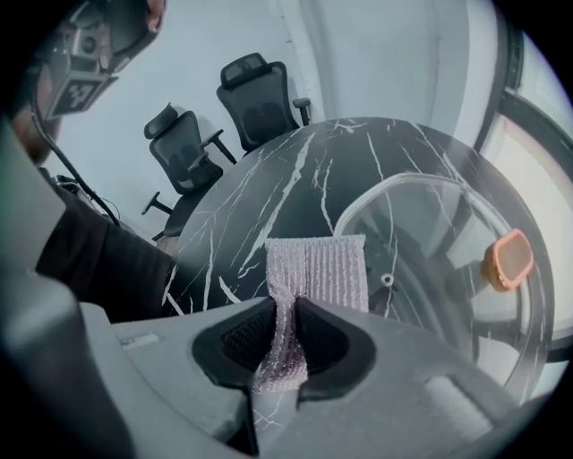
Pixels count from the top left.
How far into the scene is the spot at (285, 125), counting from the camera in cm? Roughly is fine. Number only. 88
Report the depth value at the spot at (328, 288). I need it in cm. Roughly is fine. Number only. 11
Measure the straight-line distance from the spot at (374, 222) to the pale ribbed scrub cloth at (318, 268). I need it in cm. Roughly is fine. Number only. 9
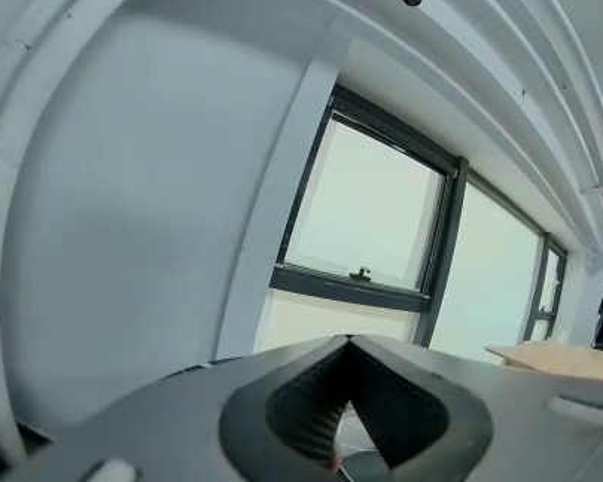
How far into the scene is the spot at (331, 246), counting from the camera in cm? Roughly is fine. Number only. 105
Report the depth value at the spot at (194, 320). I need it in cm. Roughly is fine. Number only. 57
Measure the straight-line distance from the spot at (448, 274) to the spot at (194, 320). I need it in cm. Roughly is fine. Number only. 122
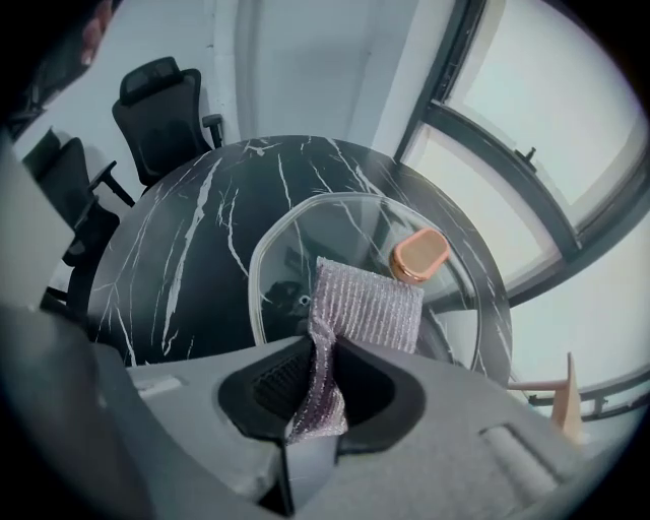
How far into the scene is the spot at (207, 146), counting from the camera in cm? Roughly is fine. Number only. 66
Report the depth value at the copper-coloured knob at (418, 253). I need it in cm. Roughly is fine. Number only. 11
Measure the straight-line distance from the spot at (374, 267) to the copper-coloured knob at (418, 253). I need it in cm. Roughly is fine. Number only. 7
